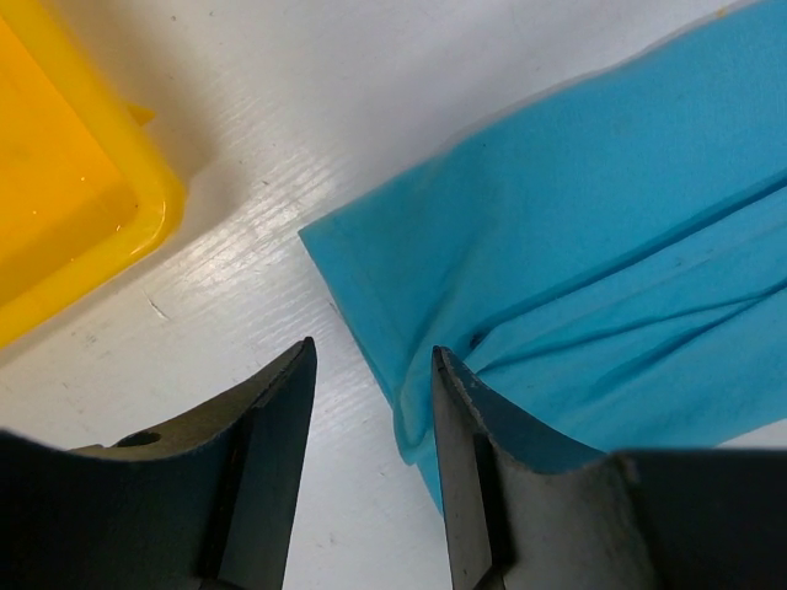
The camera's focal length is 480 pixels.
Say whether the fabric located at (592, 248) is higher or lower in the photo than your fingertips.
The fabric located at (592, 248) is higher in the photo.
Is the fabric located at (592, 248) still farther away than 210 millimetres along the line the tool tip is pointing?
No.
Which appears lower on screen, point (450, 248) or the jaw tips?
The jaw tips are lower in the picture.
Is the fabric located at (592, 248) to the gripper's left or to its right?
Pretty sure it's right.
